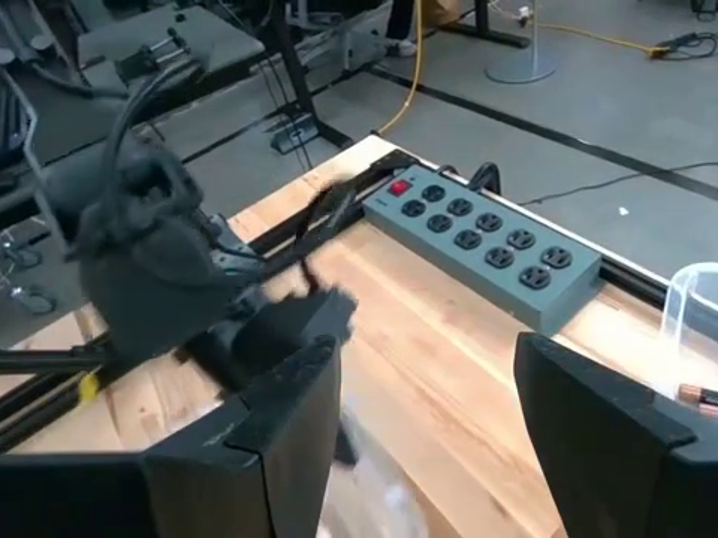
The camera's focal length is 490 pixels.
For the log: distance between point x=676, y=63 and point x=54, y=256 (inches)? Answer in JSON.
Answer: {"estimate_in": 136.3}
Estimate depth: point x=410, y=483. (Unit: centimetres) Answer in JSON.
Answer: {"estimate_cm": 45.1}
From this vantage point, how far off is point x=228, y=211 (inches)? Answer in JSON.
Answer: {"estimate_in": 97.7}
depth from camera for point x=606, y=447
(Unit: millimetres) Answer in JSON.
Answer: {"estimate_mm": 68}
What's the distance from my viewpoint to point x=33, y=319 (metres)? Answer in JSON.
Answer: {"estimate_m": 2.133}
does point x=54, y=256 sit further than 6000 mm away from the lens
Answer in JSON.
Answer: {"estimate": false}
